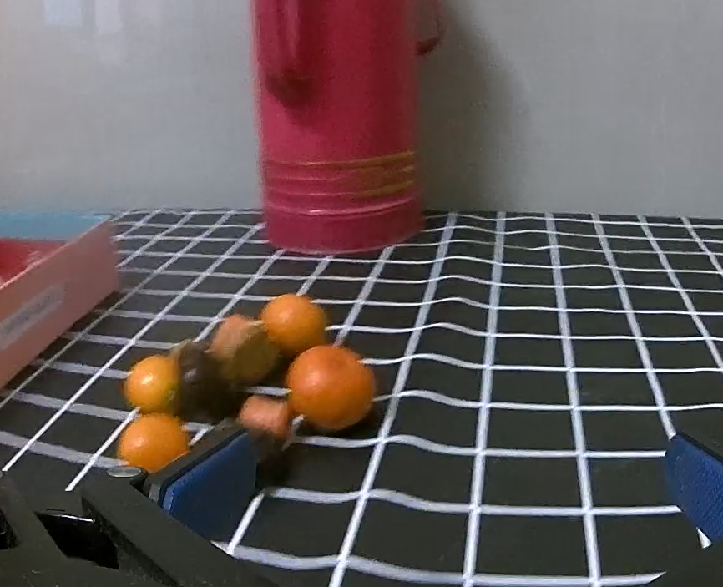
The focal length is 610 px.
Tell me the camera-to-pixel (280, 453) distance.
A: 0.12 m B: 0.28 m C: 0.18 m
B
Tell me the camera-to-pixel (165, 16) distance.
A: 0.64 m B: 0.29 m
A
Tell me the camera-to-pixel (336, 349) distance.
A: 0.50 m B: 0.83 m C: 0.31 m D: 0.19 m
C
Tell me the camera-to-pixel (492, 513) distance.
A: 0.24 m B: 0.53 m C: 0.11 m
A
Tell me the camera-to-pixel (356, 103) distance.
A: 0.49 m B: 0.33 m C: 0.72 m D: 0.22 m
A
